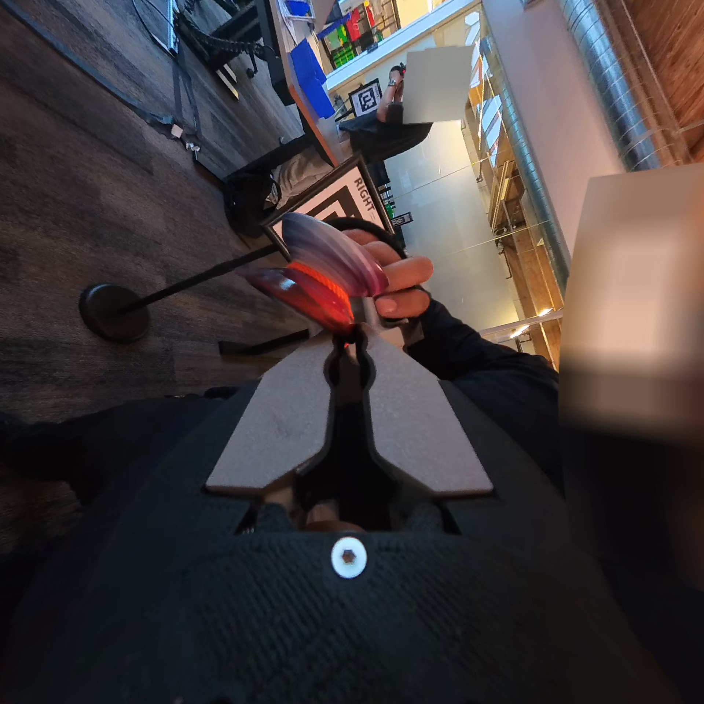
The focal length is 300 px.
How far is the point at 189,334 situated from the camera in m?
1.48

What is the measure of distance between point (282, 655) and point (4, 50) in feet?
6.32

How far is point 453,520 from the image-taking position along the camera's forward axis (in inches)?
2.33

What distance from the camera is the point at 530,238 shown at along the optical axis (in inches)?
176.24

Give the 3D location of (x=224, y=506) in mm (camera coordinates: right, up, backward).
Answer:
(-26, -32, -61)

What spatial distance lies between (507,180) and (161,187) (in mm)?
4761

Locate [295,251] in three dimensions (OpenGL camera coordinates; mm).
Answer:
(-23, 42, -123)

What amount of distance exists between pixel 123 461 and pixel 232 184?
2050 mm

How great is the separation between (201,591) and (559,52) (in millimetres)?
4857

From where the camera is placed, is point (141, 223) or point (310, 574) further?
point (141, 223)

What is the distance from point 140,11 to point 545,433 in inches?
113.07

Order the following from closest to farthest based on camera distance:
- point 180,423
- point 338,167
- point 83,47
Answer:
point 180,423 < point 338,167 < point 83,47

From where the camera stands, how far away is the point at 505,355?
0.39 metres

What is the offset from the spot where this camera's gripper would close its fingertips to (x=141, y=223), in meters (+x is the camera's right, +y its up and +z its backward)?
(-0.982, 0.583, -1.227)

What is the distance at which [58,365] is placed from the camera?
97.0 centimetres

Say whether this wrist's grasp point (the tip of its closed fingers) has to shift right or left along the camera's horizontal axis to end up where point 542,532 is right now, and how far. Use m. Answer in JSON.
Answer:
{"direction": "right", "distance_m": 0.037}

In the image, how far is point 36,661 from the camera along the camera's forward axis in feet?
0.68

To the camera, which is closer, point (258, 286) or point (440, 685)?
point (440, 685)

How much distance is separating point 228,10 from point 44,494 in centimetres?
361.2

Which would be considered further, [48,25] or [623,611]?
[48,25]

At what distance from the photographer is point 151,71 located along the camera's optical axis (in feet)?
5.50

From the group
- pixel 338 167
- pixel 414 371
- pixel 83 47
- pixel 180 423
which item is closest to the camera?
pixel 414 371

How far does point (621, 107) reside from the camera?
2.05 m

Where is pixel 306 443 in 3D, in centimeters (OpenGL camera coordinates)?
(-1.1, -2.3, -7.4)

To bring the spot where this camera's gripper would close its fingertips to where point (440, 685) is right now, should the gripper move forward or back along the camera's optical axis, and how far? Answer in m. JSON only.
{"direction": "back", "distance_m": 0.114}

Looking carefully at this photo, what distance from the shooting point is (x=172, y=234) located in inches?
60.12

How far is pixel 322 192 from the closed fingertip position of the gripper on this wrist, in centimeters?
71.7
